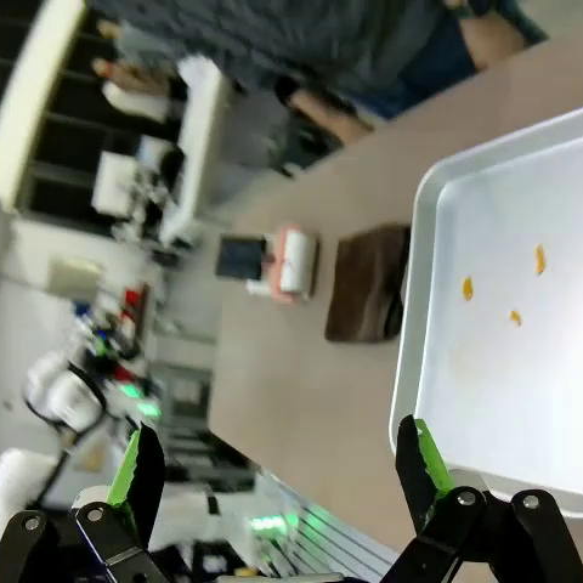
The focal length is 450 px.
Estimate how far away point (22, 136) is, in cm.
493.0
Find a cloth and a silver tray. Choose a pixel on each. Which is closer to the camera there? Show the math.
Cloth: pixel (364, 300), depth ~ 61.3 cm
Silver tray: pixel (528, 402), depth ~ 35.8 cm
Comparison: 35.8 < 61.3
Answer: silver tray
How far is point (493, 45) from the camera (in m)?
0.499
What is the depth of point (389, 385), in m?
0.555
